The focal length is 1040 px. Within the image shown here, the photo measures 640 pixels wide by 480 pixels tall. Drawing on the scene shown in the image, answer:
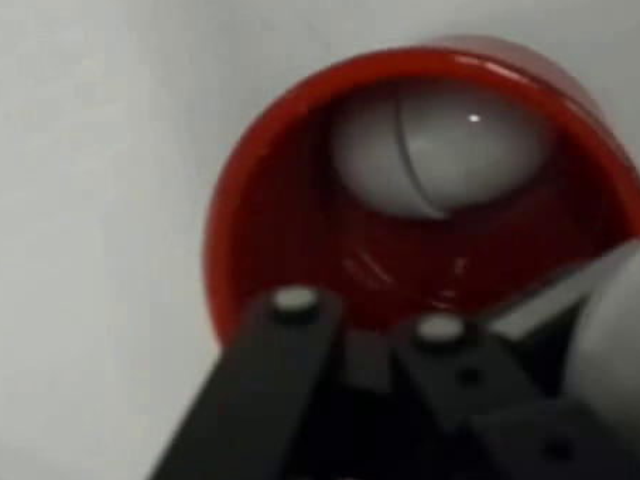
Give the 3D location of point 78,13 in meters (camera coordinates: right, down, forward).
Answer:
(-0.067, -0.064, 0.301)

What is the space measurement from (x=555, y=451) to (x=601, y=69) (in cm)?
18.3

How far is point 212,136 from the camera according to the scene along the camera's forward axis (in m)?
0.300

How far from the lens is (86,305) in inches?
12.91

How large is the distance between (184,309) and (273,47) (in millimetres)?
84

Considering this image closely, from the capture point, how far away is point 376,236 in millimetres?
271

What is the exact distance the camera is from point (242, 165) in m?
0.212

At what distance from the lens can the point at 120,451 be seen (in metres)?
0.340

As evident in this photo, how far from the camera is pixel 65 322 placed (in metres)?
0.332

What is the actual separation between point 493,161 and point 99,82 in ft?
0.400

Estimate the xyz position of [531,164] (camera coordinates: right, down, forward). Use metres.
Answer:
(0.052, -0.019, 0.252)

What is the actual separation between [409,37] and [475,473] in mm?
190

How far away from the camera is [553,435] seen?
0.329ft

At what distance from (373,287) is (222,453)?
165mm

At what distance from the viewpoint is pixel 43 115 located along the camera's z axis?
1.027 feet

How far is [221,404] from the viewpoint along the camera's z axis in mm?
114

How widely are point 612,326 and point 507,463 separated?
0.035 meters

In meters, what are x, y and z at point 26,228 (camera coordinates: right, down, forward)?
(-0.086, -0.004, 0.325)
